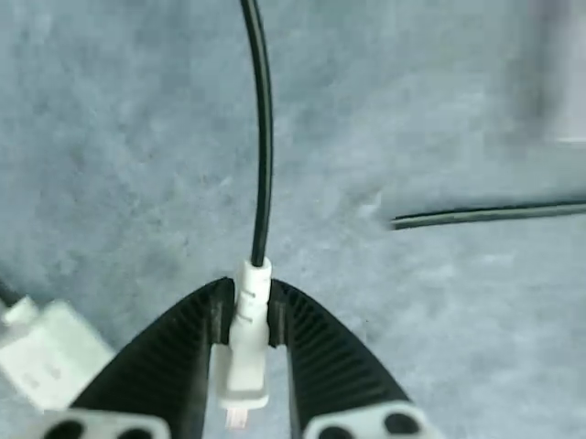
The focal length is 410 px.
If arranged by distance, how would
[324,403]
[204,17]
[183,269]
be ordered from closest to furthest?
[324,403], [204,17], [183,269]

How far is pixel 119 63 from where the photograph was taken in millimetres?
150

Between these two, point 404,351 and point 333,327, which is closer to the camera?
point 333,327

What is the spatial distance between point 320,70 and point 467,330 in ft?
0.443

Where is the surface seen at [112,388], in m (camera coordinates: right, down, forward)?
(-0.035, 0.034, 0.083)

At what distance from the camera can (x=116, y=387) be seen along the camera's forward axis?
8.3cm

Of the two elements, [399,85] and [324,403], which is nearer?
[324,403]

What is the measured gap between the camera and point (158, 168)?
16.4 centimetres

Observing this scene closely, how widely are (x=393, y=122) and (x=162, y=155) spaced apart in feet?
0.297

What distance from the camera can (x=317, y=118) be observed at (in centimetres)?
15.9

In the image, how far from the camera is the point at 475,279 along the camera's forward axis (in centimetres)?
18.5

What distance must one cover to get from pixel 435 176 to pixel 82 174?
141 millimetres

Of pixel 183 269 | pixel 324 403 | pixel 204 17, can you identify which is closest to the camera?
pixel 324 403

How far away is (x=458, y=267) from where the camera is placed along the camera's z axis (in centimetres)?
18.3

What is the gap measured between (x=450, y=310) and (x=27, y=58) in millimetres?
199

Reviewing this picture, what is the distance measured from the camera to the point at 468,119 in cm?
16.1

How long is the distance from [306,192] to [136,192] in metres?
0.068

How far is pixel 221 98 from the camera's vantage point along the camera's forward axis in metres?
0.155

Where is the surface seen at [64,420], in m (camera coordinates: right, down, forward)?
(-0.038, 0.035, 0.072)

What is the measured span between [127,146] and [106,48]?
0.116 ft

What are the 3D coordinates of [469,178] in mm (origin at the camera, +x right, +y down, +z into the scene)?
(74, -15, 169)

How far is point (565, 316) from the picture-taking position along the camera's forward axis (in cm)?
19.2

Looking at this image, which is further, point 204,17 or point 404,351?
point 404,351
